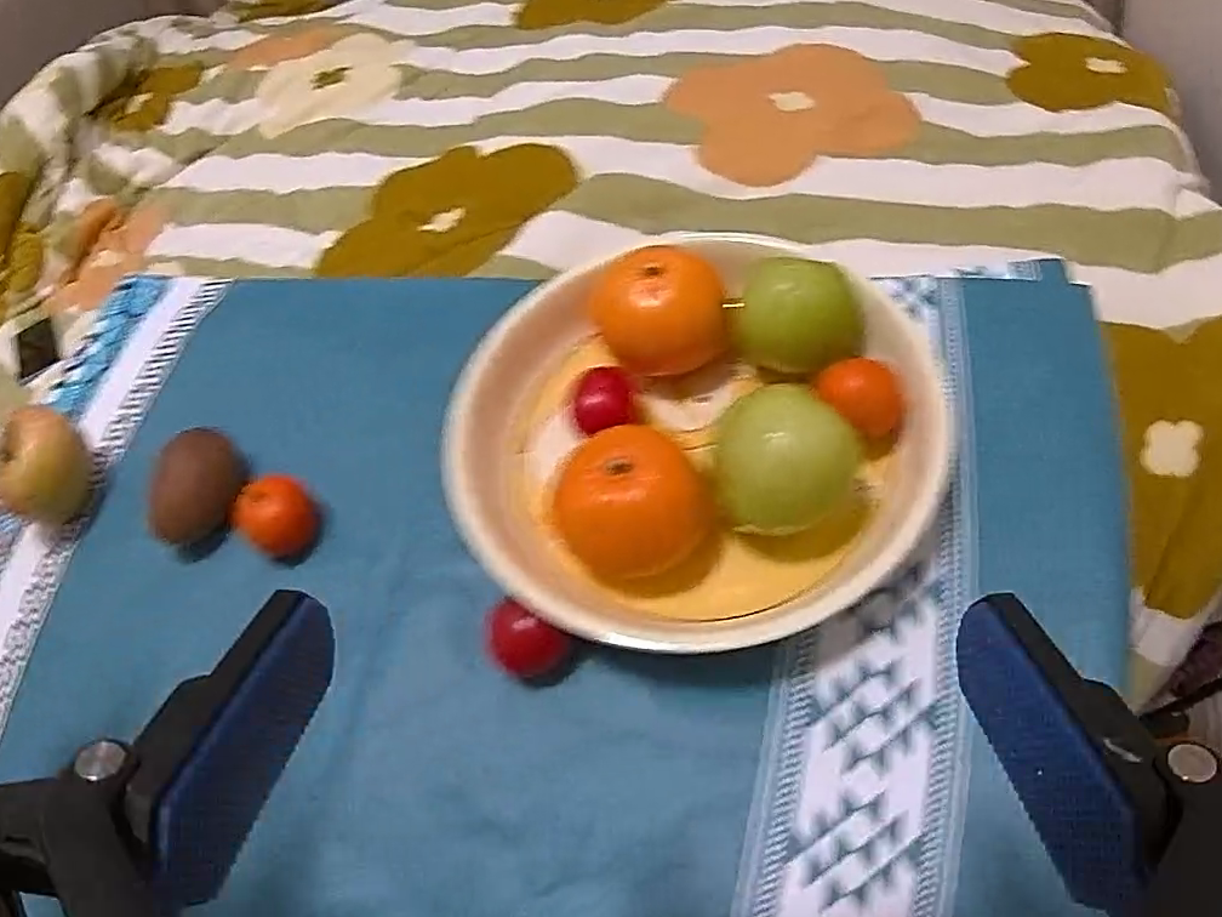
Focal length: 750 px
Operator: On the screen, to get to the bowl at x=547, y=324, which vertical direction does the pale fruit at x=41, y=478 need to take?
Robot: up
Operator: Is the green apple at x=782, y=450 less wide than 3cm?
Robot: no
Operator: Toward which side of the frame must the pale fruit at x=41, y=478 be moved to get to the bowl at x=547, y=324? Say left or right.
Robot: right
